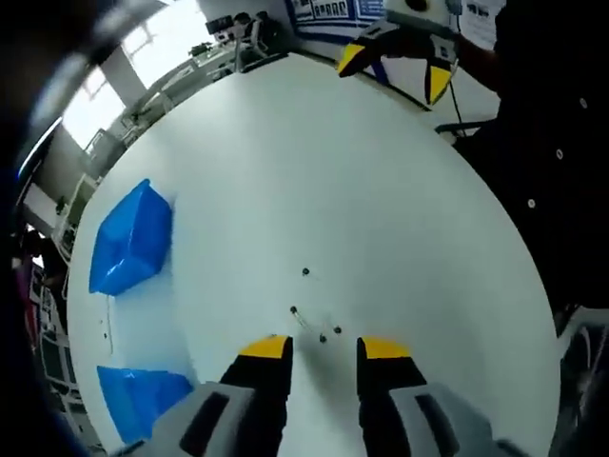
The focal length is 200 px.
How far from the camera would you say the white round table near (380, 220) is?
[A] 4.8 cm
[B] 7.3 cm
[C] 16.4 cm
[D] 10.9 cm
[C]

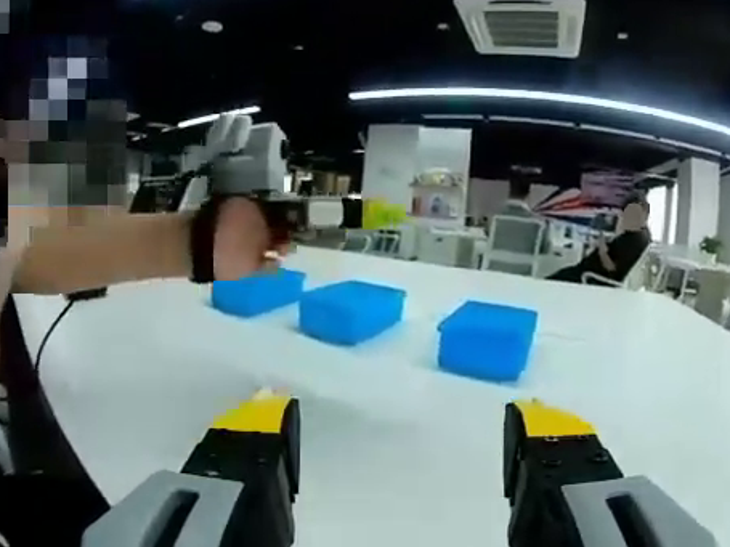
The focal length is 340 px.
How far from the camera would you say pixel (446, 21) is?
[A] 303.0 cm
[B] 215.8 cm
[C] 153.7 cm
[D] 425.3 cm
[B]

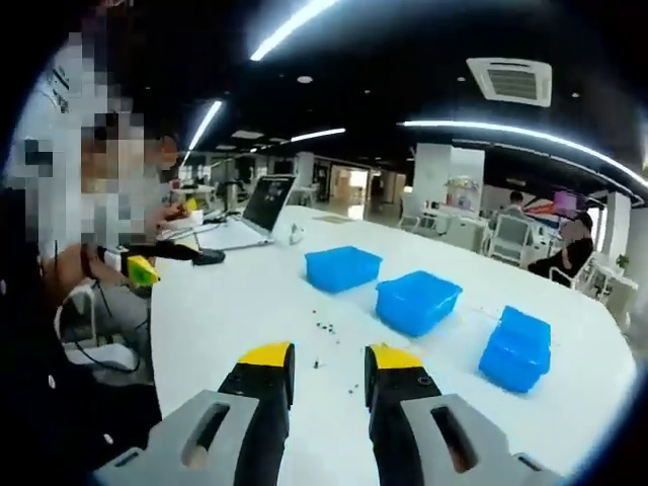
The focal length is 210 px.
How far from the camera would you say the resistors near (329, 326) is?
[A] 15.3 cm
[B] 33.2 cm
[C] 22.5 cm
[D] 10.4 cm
[B]

